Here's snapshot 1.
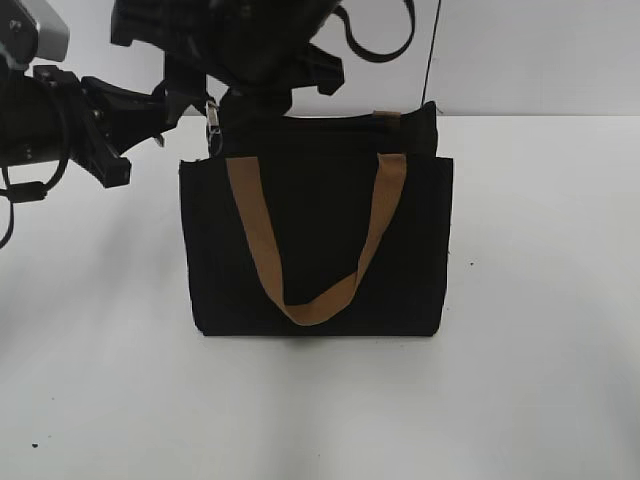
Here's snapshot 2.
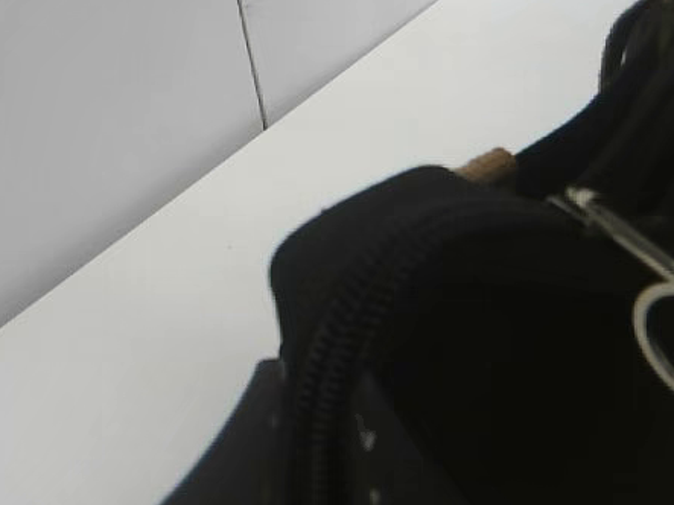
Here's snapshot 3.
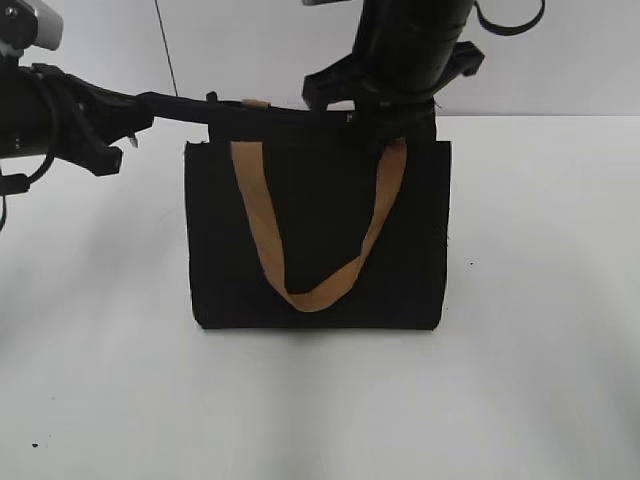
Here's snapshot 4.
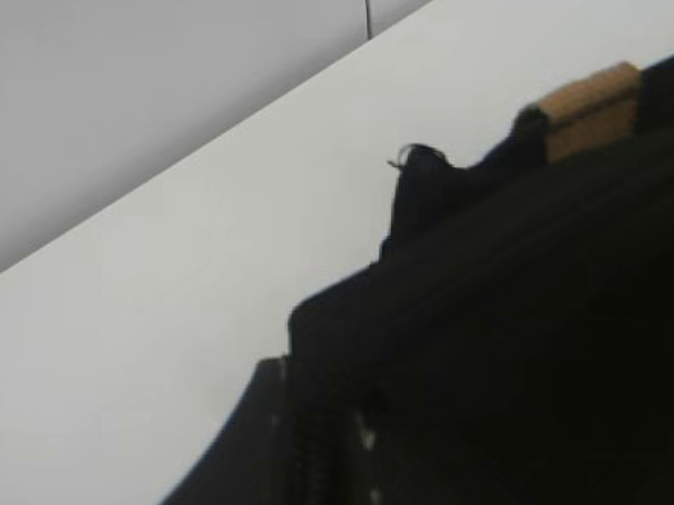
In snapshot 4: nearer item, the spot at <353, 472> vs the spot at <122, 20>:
spot at <353, 472>
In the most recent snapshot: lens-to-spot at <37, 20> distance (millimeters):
390
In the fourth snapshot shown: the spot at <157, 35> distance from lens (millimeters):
446
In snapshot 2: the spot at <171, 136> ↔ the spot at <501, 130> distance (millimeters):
231
